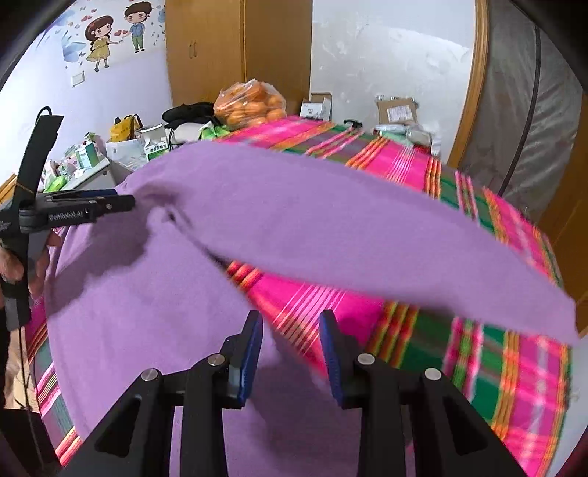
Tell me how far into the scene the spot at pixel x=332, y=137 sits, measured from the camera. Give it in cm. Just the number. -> 42.1
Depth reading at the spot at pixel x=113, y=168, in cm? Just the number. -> 79.8
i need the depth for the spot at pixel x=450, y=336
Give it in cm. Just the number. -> 14.5
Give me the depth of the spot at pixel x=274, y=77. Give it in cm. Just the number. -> 92.4
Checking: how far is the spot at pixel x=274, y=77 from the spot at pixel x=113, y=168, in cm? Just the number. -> 96.8
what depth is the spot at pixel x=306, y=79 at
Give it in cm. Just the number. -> 110.4
